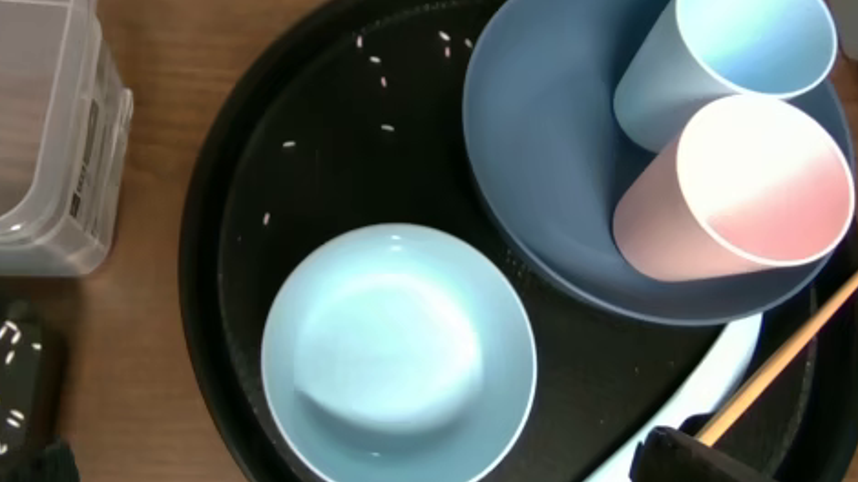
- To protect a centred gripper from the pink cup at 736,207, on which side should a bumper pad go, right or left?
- right
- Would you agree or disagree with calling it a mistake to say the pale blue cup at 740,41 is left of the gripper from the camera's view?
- agree
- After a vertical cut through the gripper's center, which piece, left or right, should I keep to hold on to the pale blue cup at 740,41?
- right
